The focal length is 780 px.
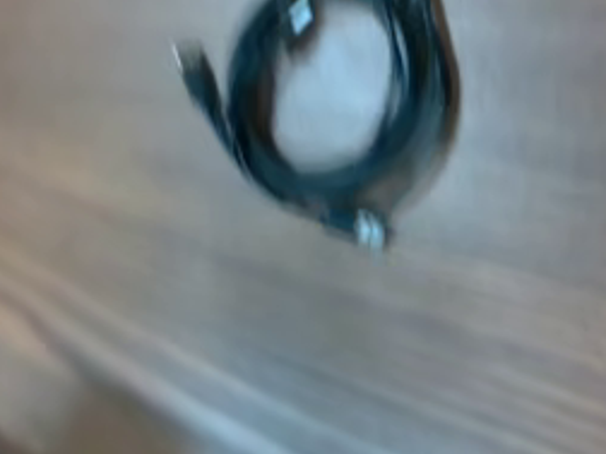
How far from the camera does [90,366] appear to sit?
1.680ft

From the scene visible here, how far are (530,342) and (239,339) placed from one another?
163 millimetres

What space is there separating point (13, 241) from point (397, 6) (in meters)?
0.35

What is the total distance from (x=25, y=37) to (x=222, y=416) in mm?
327

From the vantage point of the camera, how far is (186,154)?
465 mm

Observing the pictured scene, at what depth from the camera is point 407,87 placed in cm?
36.4

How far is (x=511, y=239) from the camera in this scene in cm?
34.5

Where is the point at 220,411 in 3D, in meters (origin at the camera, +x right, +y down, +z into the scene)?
(-0.047, 0.102, 0.443)

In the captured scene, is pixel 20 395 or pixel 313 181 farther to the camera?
pixel 20 395

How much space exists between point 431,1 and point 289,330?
182 mm

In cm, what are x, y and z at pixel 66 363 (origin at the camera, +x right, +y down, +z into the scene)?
(-15.9, 9.1, 52.6)

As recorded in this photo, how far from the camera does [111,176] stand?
0.51m

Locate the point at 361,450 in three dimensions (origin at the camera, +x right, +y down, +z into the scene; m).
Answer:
(0.028, 0.107, 0.387)

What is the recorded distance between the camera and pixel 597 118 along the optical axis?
12.72 inches

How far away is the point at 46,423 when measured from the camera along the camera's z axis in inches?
21.12

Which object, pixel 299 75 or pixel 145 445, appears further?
pixel 145 445

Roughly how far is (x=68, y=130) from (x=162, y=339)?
16.8 centimetres

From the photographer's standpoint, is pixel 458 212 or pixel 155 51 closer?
pixel 458 212

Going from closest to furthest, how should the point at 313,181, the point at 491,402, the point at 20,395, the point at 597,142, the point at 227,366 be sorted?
1. the point at 597,142
2. the point at 491,402
3. the point at 313,181
4. the point at 227,366
5. the point at 20,395

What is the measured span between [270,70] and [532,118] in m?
0.15

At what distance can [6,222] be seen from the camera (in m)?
0.58

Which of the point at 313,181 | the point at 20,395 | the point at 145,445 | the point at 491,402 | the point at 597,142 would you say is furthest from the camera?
the point at 20,395

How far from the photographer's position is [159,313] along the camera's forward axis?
1.552 ft
